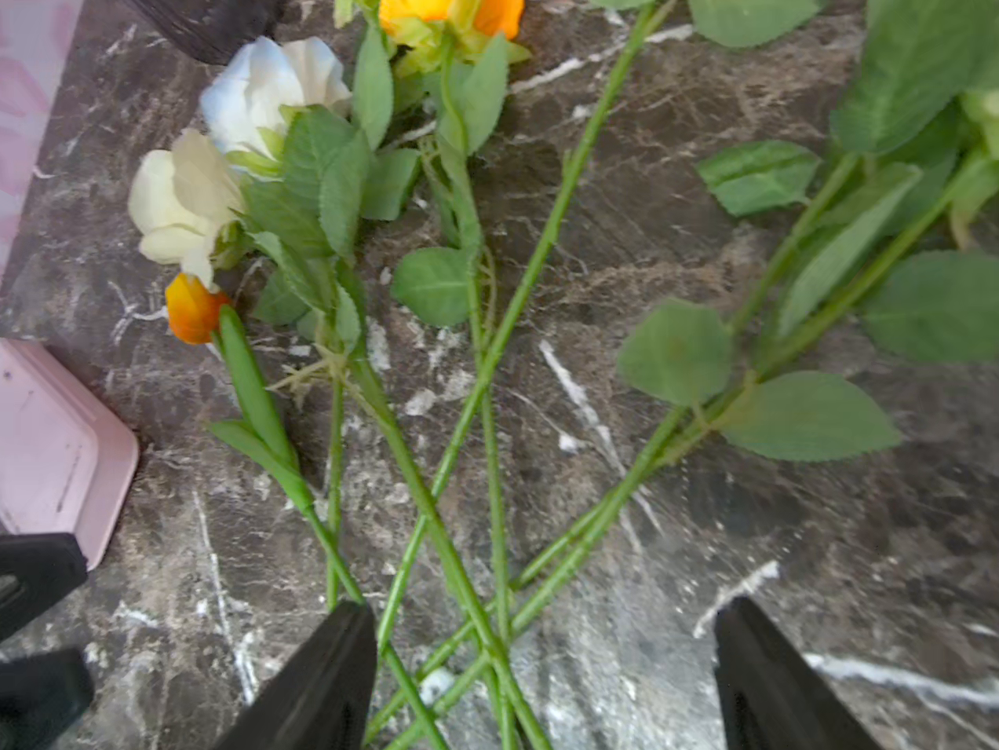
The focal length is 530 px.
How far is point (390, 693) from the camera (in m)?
0.23
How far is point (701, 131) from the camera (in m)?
0.22
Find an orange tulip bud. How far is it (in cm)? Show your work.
Location: (191, 309)
Edges: (165, 294), (218, 326)
Apparent span = √((218 - 165)² + (326 - 294)²) = 62 px
Real span ≈ 3.6 cm
Depth = focal length × real span / apparent span = 530 × 3.6 / 62 = 30.8 cm
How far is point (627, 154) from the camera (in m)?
0.23
